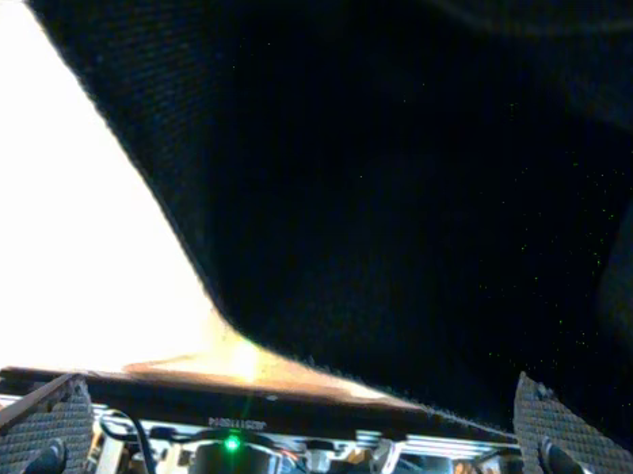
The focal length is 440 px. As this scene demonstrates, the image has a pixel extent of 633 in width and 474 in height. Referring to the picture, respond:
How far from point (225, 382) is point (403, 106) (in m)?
0.28

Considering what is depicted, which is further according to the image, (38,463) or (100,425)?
(100,425)

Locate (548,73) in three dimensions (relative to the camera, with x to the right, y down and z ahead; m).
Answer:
(0.062, -0.044, 0.120)

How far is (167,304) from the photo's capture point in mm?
244

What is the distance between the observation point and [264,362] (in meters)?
0.30

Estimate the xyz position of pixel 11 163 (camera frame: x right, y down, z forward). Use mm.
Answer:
(-115, -28, 162)

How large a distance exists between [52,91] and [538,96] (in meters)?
0.15

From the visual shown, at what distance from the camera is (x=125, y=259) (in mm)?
210

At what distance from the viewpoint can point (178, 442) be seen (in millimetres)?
350

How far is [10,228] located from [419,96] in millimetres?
186

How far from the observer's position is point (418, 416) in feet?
1.19

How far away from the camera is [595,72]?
0.12 metres

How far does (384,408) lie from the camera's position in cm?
36.0

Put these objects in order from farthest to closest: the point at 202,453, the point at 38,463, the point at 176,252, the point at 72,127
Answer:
the point at 202,453 > the point at 176,252 > the point at 72,127 > the point at 38,463

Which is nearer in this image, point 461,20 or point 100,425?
point 461,20

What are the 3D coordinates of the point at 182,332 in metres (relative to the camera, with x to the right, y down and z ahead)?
(-0.084, 0.060, 0.272)

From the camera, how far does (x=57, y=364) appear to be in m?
0.34

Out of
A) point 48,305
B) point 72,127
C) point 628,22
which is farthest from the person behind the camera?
point 48,305

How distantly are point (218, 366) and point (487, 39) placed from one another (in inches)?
10.63

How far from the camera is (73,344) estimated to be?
11.83 inches

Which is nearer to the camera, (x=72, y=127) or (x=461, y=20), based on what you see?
(x=461, y=20)

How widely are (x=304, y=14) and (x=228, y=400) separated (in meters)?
0.32

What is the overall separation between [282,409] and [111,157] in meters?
0.27
